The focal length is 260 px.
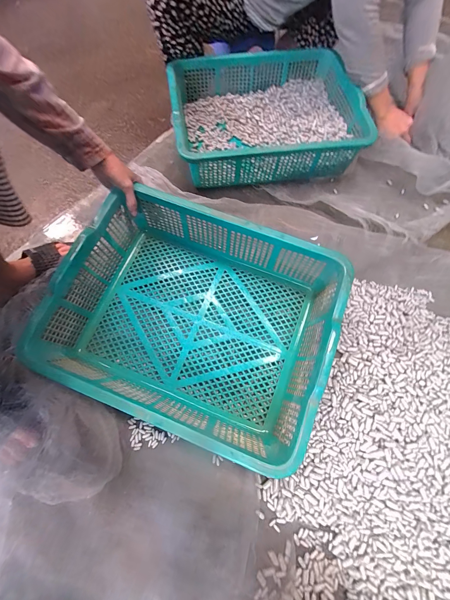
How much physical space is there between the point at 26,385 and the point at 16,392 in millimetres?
20

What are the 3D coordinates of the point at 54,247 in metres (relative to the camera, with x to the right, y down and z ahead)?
(-0.383, -0.119, 0.595)

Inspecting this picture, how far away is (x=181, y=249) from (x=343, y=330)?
397 mm

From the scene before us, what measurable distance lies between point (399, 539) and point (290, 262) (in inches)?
19.23

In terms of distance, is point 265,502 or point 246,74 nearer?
point 265,502

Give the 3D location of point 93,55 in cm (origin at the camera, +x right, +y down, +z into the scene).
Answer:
(-59.4, -110.8, 119.8)

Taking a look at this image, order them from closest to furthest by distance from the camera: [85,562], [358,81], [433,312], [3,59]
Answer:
1. [3,59]
2. [85,562]
3. [433,312]
4. [358,81]

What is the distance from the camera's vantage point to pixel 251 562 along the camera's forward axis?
0.384m

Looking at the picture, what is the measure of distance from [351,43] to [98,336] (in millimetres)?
887

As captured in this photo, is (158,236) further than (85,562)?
Yes

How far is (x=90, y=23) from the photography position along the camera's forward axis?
1.271m

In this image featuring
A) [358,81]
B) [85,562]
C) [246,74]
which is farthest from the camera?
[246,74]

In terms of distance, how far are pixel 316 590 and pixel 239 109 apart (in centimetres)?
109.2

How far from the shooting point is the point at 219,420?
0.495 m

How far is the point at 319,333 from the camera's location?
46.9cm

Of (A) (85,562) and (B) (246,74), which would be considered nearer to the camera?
(A) (85,562)

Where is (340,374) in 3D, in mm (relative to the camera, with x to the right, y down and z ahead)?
(223, 144, 510)

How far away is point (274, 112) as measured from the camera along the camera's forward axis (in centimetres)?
79.1

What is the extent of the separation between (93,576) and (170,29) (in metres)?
1.092

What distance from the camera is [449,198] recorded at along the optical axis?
691 millimetres

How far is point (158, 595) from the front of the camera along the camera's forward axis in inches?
15.61

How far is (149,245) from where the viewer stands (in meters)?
0.609

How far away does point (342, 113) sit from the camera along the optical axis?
0.730 meters
